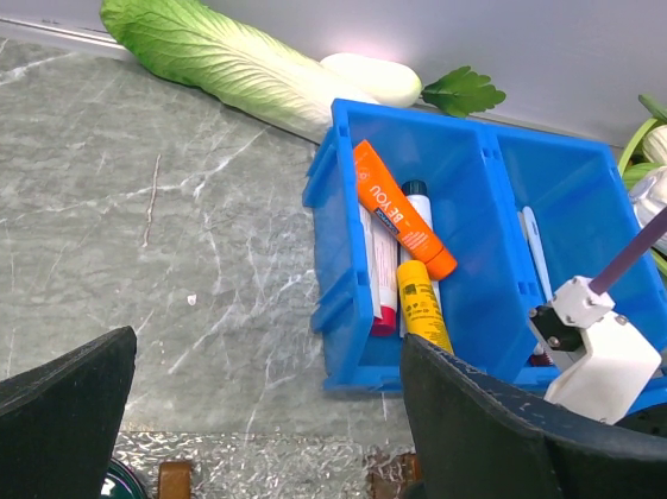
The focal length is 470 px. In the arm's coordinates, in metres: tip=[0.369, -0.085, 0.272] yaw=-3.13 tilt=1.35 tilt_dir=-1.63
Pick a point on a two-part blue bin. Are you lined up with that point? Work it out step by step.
Two-part blue bin: pixel (483, 171)
Where the gripper would land if it went straight down: (191, 445)
Error right in the image ≈ 0.229 m
Error up in the image ≈ 0.233 m
Image right, in the arm's axes = (cos(yaw), sin(yaw)) = (cos(-3.13), sin(-3.13)) = (-1.000, -0.012)
Image up, in the arm's axes = (-sin(yaw), cos(yaw)) = (0.012, -1.000)
Move = error right * image right + error up * image up = 0.229 * (-1.000, -0.012) + 0.233 * (0.012, -1.000) = (-0.226, -0.236) m
New position = tip + move = (0.369, -0.085) + (-0.226, -0.236) = (0.143, -0.321) m
Length of the move = sqrt((-0.226)^2 + (-0.236)^2) = 0.327 m
Lined up (within 0.02 m)? 0.327 >= 0.02, so no
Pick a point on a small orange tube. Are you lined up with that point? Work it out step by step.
Small orange tube: pixel (379, 194)
Where the gripper would land if it went straight down: (191, 445)
Error right in the image ≈ 0.148 m
Error up in the image ≈ 0.225 m
Image right, in the arm's axes = (cos(yaw), sin(yaw)) = (cos(-3.13), sin(-3.13)) = (-1.000, -0.012)
Image up, in the arm's axes = (-sin(yaw), cos(yaw)) = (0.012, -1.000)
Move = error right * image right + error up * image up = 0.148 * (-1.000, -0.012) + 0.225 * (0.012, -1.000) = (-0.145, -0.227) m
New position = tip + move = (0.369, -0.085) + (-0.145, -0.227) = (0.224, -0.312) m
Length of the move = sqrt((-0.145)^2 + (-0.227)^2) = 0.269 m
Lined up (within 0.02 m)? 0.269 >= 0.02, so no
